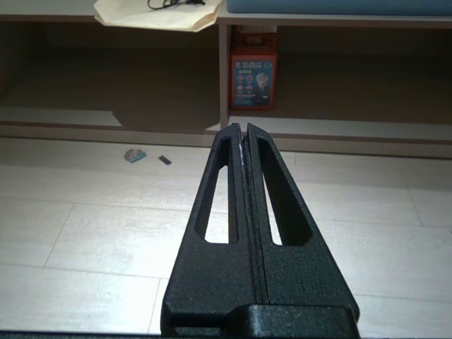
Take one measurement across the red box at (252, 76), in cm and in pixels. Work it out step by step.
Physical size: about 23.1 cm
Edge pixels: (252, 109), (254, 33)
Size in the image = sqrt((254 - 252)^2 + (109 - 33)^2) = 76 px
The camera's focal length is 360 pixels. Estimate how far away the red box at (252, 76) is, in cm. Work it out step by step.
Depth = focal length * physical size / size in the image = 360 * 23.1 / 76 = 109.4 cm
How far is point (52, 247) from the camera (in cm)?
89.0
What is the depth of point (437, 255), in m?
0.85
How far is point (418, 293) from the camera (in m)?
0.79
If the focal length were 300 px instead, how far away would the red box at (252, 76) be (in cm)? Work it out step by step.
Depth = focal length * physical size / size in the image = 300 * 23.1 / 76 = 91.2 cm
